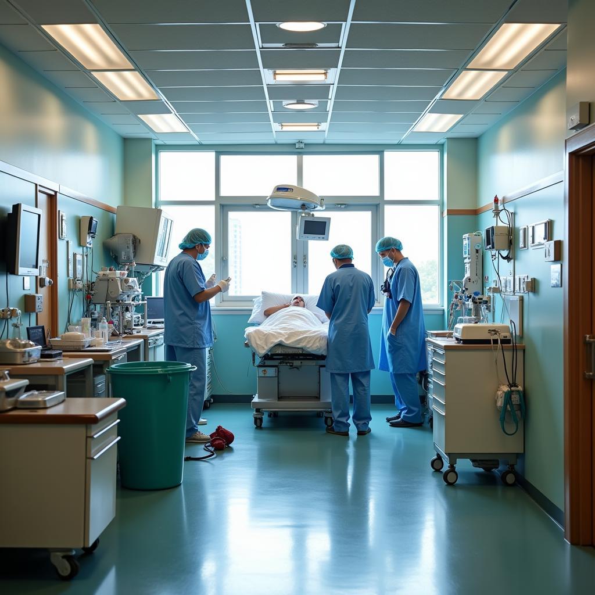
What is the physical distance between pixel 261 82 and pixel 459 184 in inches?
111

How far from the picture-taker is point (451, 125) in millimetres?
6188

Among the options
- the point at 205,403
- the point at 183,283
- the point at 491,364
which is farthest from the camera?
the point at 205,403

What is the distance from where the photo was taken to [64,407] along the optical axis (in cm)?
284

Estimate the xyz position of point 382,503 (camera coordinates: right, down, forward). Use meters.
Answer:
(0.52, 1.27, 3.73)

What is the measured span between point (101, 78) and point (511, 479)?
4.26 metres

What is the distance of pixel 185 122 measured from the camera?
6105mm

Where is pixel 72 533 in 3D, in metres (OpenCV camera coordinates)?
(-0.99, 1.04, 2.66)

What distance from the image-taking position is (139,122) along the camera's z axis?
20.1ft

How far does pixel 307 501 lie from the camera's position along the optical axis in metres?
3.75

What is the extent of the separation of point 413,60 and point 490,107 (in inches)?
53.1

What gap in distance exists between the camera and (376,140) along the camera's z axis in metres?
6.92

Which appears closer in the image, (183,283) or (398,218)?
(183,283)

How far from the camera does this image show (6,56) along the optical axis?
4.08 m

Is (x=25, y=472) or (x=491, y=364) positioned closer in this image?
(x=25, y=472)

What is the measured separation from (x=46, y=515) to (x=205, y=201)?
503cm

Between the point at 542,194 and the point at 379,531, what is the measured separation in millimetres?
2386

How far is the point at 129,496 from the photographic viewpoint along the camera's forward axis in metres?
3.84

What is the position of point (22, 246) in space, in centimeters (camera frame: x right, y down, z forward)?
(-177, -33, 390)

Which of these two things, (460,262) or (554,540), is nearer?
(554,540)

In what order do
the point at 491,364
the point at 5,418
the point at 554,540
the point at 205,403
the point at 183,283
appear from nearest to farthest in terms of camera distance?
the point at 5,418 < the point at 554,540 < the point at 491,364 < the point at 183,283 < the point at 205,403

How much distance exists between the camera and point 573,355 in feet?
10.4

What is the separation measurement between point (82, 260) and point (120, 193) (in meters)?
1.64
